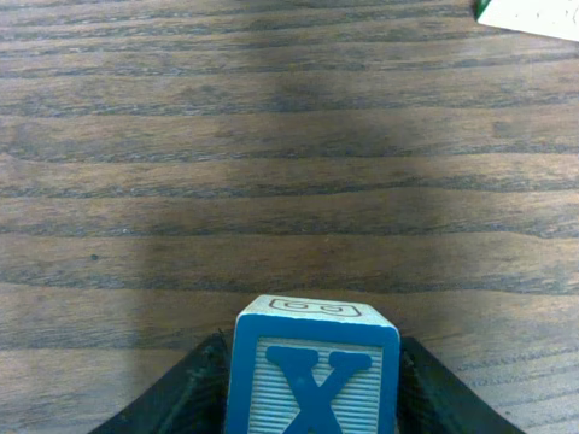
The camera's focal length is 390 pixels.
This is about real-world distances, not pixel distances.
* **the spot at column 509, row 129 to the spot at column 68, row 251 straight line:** 12.1 cm
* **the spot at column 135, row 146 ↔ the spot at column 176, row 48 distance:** 2.9 cm
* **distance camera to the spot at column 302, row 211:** 10.2 cm
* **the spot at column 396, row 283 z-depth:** 9.9 cm
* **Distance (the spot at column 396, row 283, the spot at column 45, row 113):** 10.4 cm
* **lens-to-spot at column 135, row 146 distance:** 10.6 cm
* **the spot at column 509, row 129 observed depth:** 10.1 cm
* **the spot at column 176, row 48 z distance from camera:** 10.8 cm
